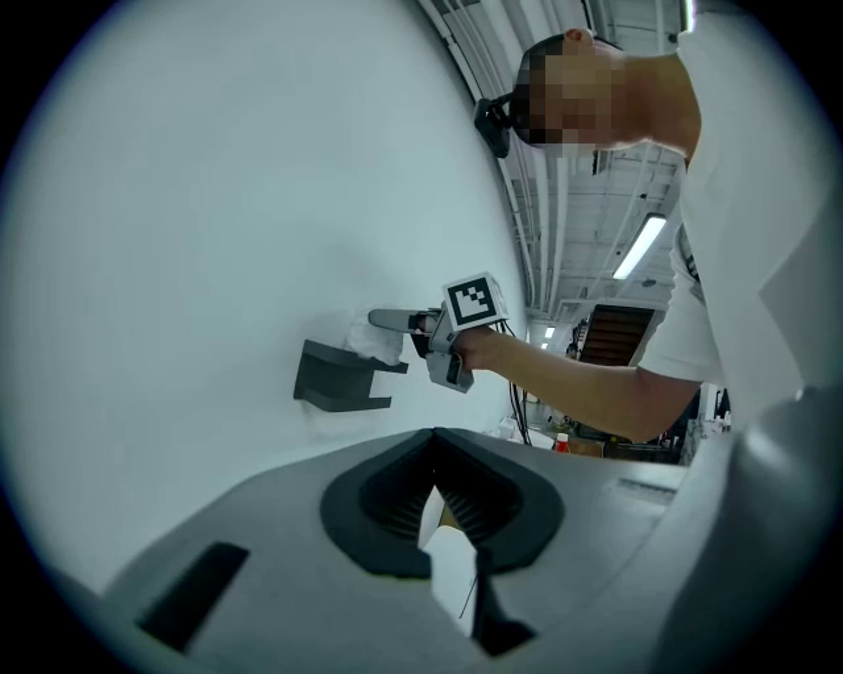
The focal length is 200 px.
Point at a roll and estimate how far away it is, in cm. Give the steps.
Pixel: (370, 342)
Edge pixels: (349, 331), (402, 348)
Span in pixels = √((402 - 349)² + (348 - 331)²) = 56 px
Real span ≈ 8.8 cm
Distance from the camera = focal length × real span / span in pixels = 200 × 8.8 / 56 = 31.4 cm
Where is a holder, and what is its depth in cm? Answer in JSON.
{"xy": [337, 375], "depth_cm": 33.4}
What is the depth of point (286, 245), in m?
0.24
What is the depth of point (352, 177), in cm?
30.5
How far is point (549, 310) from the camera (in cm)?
349.0
